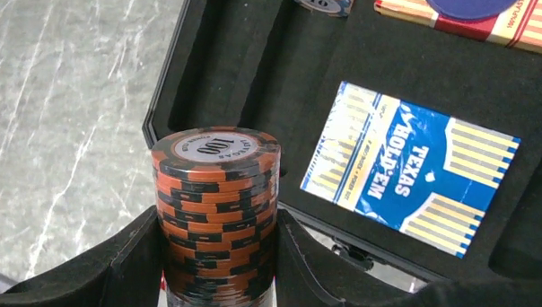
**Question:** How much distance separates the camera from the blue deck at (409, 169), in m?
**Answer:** 0.211 meters

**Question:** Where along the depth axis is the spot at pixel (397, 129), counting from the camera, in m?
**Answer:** 0.212 meters

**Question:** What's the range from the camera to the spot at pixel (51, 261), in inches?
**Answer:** 15.9 inches

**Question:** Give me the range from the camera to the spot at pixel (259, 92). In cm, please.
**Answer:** 25.8 centimeters

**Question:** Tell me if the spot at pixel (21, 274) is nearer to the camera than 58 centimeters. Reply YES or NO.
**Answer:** YES

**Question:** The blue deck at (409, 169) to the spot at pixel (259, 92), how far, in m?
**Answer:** 0.105 meters

